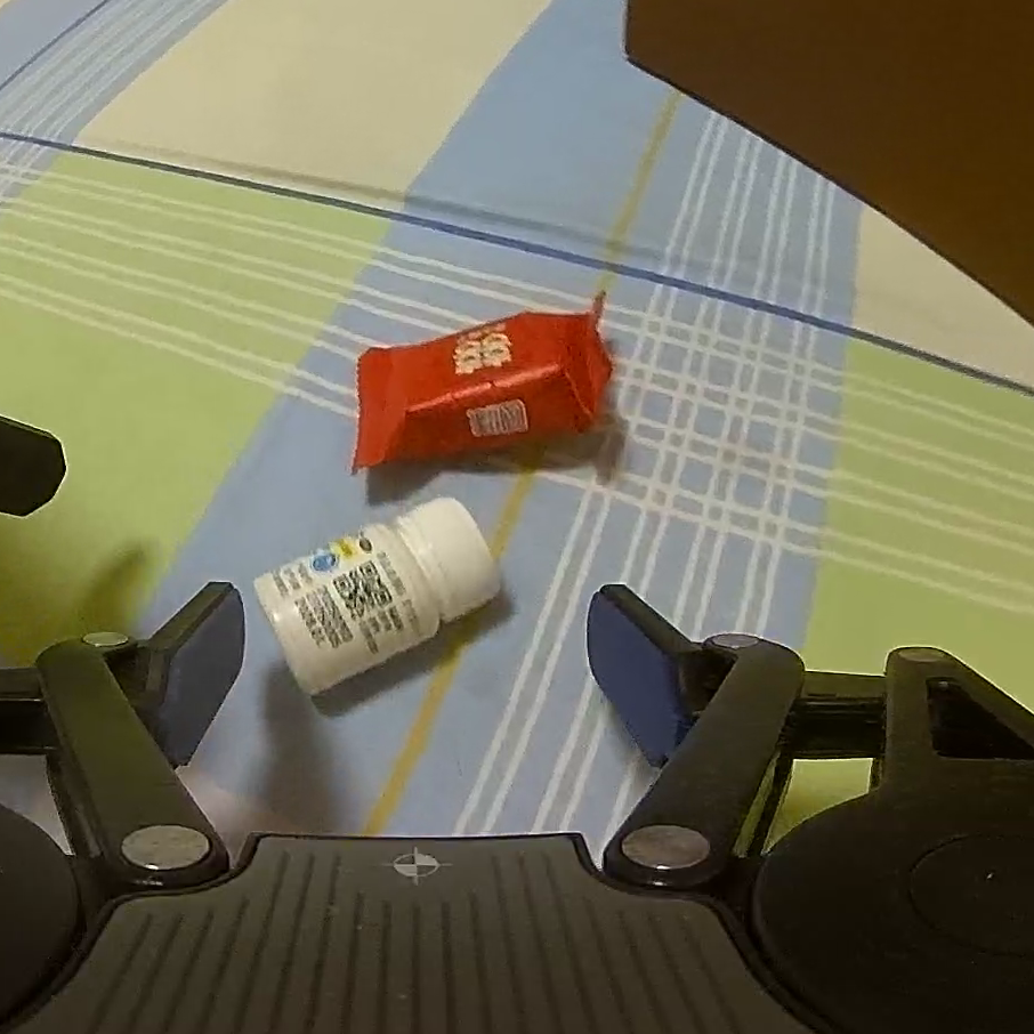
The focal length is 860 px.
The real width of the red packet at pixel [484, 385] is roughly 3.2 cm.
Seen from the camera, the red packet at pixel [484, 385] lies at a depth of 19.6 cm.
